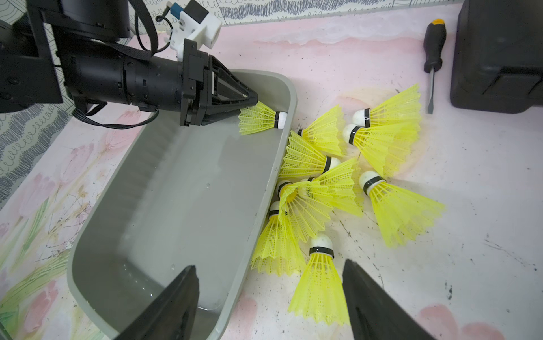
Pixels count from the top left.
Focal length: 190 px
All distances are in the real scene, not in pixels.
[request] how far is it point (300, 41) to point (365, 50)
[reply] 13.3 centimeters
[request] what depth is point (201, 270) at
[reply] 25.8 centimeters
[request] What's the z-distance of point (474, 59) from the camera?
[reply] 21.4 centimeters
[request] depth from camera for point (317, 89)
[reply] 33.4 centimeters
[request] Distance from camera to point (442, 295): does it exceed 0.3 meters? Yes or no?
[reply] No
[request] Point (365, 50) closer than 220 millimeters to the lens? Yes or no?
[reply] No
